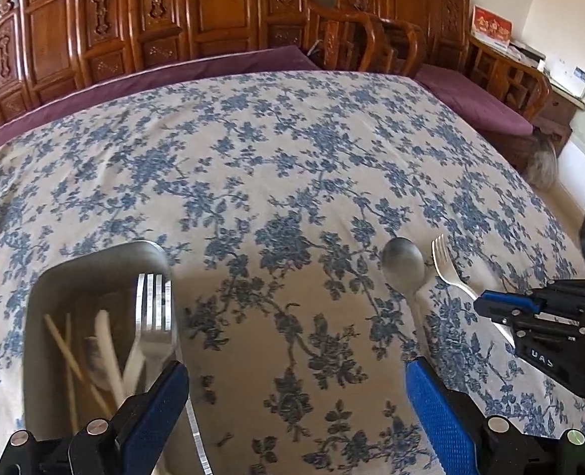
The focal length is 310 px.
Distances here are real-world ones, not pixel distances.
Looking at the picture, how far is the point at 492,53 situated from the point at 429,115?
3.408 ft

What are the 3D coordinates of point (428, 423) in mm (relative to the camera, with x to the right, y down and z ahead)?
(47, 61, 83)

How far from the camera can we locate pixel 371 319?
9.18 inches

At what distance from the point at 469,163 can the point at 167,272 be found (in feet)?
1.431

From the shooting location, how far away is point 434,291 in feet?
0.834

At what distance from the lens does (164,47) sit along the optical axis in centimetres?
95.0

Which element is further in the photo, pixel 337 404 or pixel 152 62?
pixel 152 62

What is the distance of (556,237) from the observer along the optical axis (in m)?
0.328

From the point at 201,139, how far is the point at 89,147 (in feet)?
0.624

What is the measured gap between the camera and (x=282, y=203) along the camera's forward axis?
0.314 metres

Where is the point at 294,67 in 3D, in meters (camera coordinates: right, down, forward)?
(0.002, -0.564, 0.907)

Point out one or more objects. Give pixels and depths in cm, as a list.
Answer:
- metal tray (48,290): 18.5 cm
- metal fork (156,320): 18.7 cm

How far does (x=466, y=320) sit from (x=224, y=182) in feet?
0.924

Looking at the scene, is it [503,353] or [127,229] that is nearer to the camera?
[503,353]

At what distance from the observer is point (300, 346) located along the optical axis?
21.6 cm

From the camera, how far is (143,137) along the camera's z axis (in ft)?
1.301

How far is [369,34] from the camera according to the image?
2.086ft

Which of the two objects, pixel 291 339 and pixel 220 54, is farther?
pixel 220 54
